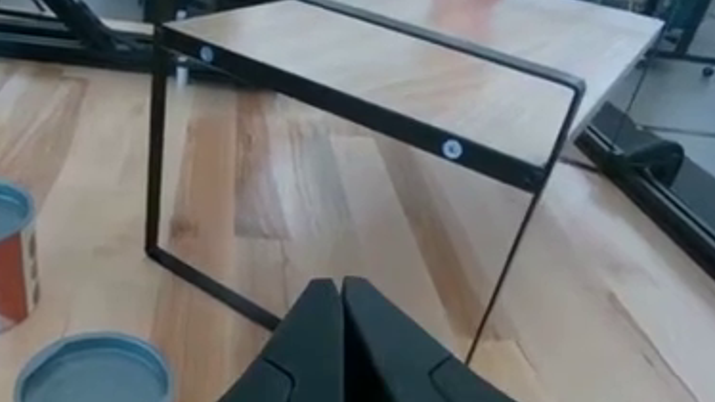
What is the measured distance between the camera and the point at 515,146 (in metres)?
0.26

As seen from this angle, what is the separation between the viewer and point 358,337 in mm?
82

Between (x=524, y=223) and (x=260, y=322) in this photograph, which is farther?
(x=260, y=322)

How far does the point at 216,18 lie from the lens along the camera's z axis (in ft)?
1.10

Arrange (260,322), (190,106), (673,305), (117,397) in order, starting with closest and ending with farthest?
(117,397) → (260,322) → (673,305) → (190,106)

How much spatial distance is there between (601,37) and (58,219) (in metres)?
0.40

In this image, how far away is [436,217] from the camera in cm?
49.3

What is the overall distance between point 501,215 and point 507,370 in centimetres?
17.9

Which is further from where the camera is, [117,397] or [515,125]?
[515,125]

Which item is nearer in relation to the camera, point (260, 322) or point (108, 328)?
point (108, 328)

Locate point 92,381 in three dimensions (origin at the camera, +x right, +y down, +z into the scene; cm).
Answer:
(-11.4, 7.8, 25.3)

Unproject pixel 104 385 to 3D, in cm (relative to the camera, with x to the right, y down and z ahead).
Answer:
(-10.9, 8.0, 25.4)

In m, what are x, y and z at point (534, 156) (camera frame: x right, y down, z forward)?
(0.067, -0.017, 0.251)

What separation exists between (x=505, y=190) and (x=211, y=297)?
0.30 meters

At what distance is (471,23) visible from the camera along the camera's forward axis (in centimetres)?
43.4

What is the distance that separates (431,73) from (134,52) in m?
0.43

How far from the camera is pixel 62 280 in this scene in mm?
340

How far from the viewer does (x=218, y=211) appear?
0.44 meters

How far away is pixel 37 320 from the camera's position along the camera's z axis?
31.0 cm

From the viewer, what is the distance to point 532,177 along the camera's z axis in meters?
0.24

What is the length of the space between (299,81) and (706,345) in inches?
12.44

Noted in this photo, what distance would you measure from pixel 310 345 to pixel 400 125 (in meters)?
0.20

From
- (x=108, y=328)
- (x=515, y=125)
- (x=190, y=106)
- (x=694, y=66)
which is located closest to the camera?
(x=515, y=125)
